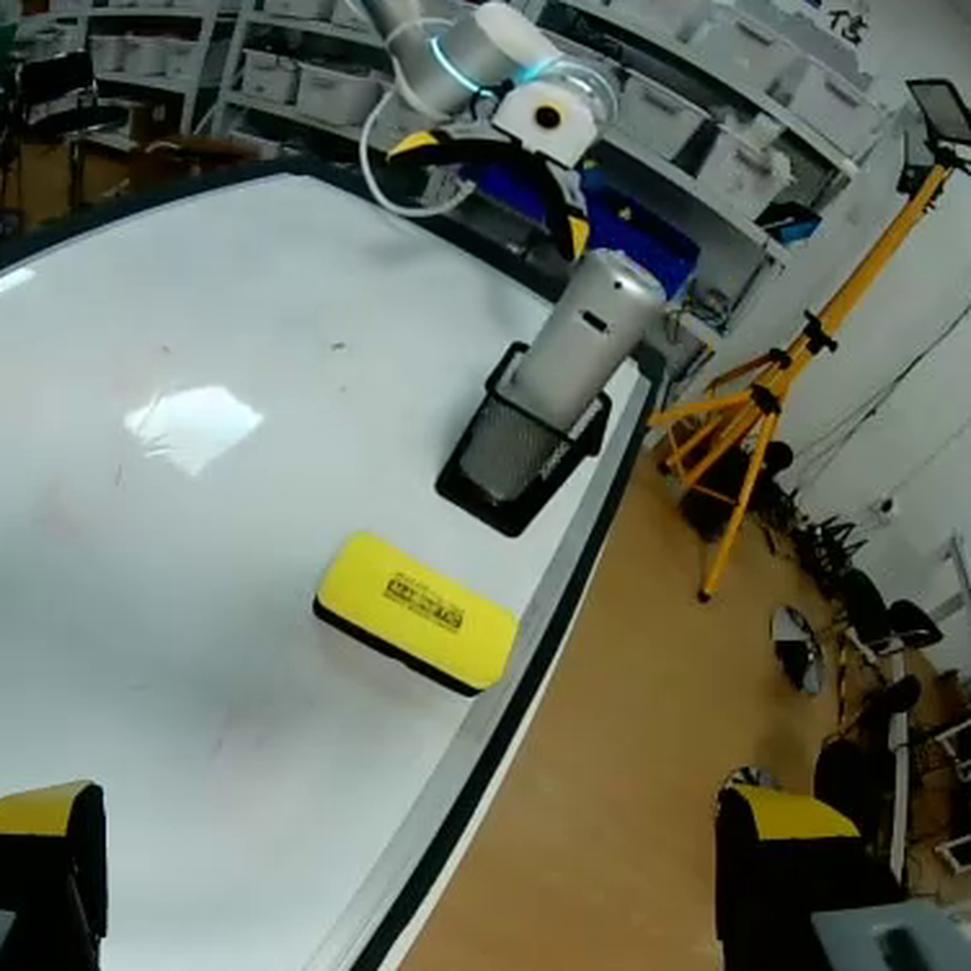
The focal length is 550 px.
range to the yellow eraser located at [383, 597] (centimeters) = 29
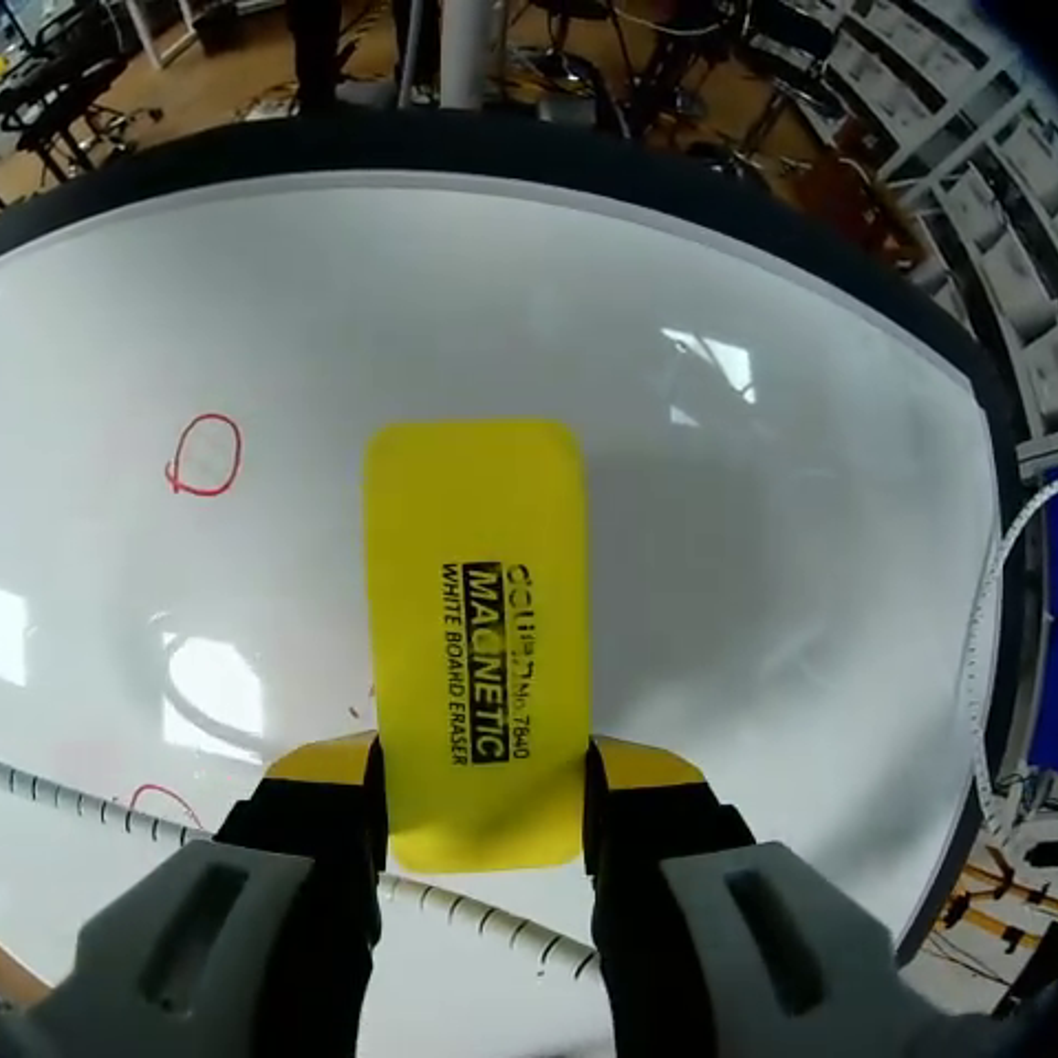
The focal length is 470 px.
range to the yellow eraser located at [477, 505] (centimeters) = 9
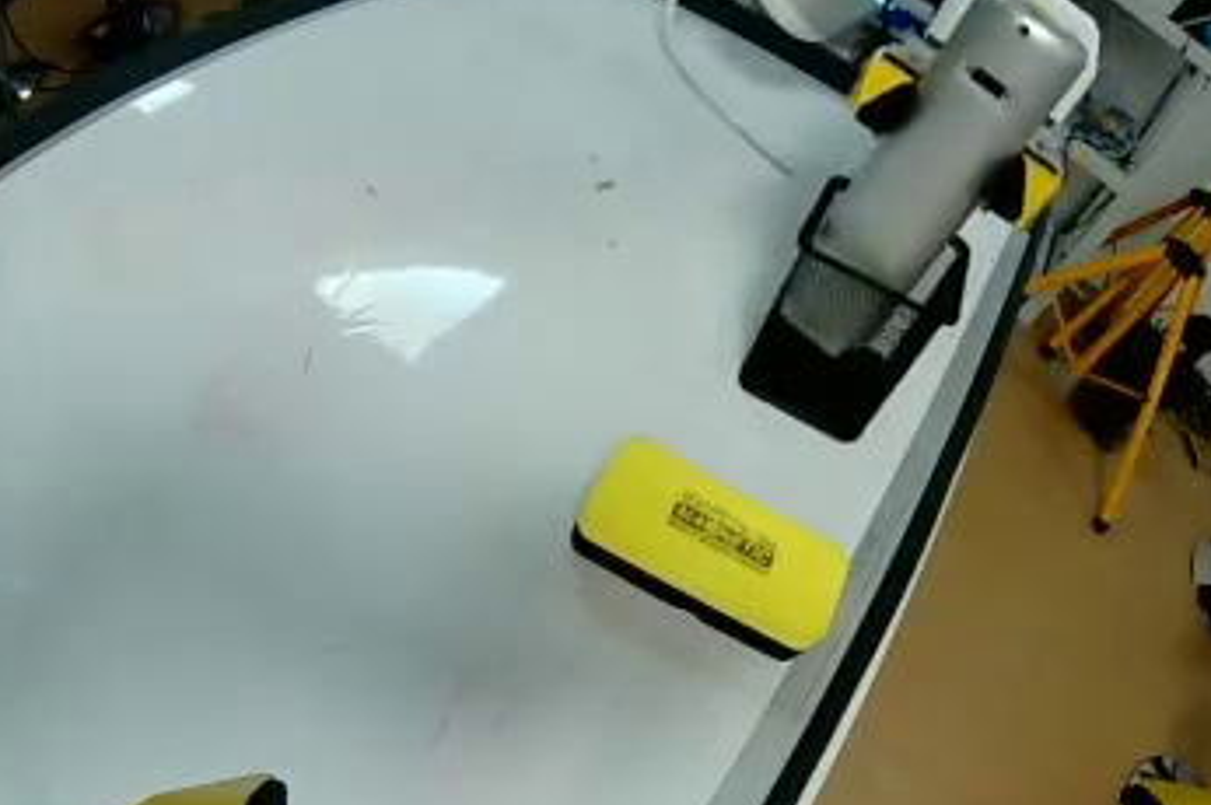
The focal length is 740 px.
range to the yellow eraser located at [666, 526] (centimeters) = 29
